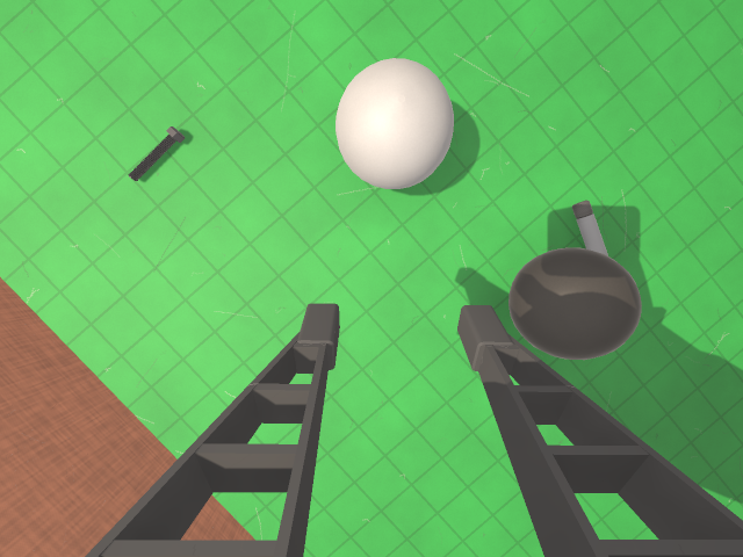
**Question:** lateral/vertical alignment correction for the bolt at column 157, row 153
Give it in cm. Round it. Use signs: + is left and up.
**Answer:** [15, 2]

**Question:** quick check: the ball at column 575, row 303 left or right of the tool tip
**Answer:** right

**Question:** Find: distance between gripper tips and the ball at column 395, row 123. Give it in cm. Round it.
**Answer:** 10

**Question:** to point at the spot at column 209, row 328 how must the gripper move in left right and up down
Give it in cm. Round it. Count left and up as positive.
**Answer:** [12, -8]

**Question:** Where does the spot at column 79, row 147 sit, left or right, with respect to the gripper?
**Answer:** left

**Question:** How far do I shift left or right to line up with the spot at column 457, row 540 in cm? Round it. Count left as positive.
**Answer:** -6

**Question:** The spot at column 457, row 540: does the gripper go up or down in its camera picture to point straight at it?
**Answer:** down

